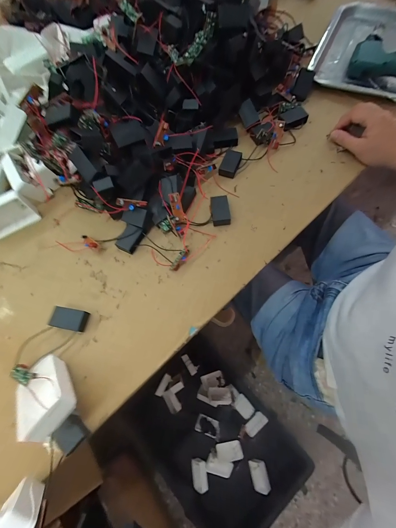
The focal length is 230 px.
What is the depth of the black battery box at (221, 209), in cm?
38.7
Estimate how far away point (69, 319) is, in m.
0.332
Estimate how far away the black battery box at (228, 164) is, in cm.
41.4
